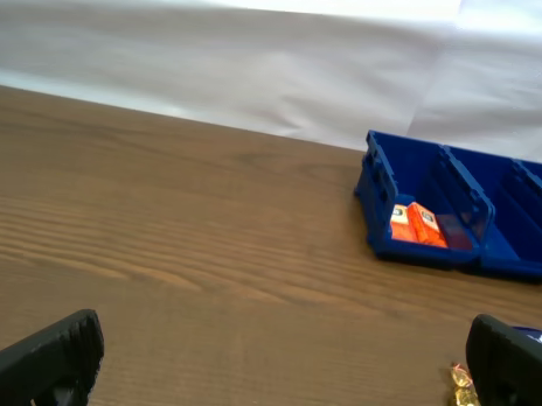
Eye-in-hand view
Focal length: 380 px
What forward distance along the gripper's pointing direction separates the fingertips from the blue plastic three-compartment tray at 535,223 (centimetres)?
31.4 centimetres
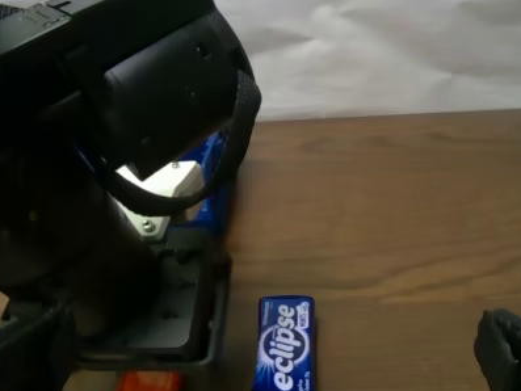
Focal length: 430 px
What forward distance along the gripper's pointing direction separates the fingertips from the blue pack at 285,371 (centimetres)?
8.8 centimetres
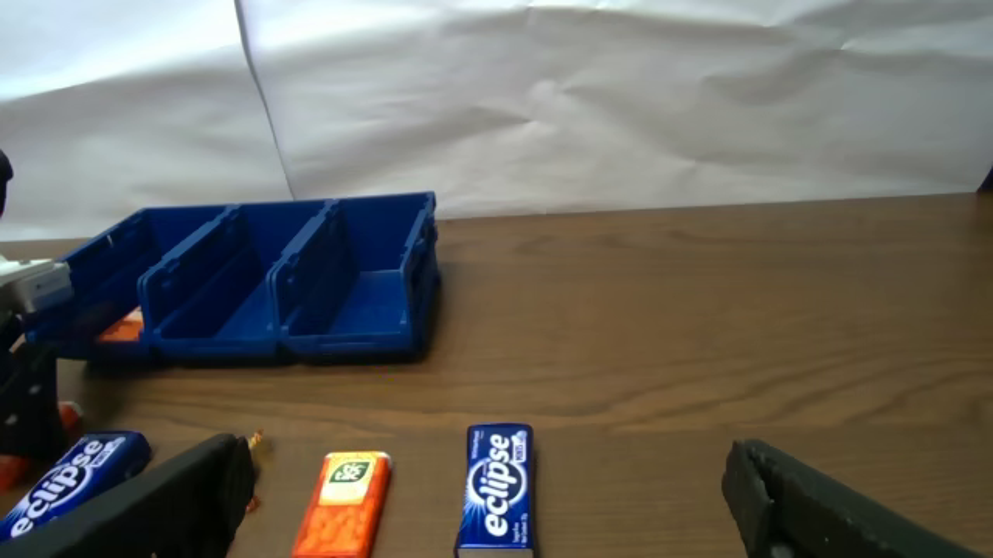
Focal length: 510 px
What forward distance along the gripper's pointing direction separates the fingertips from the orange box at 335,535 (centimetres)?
8.9 centimetres
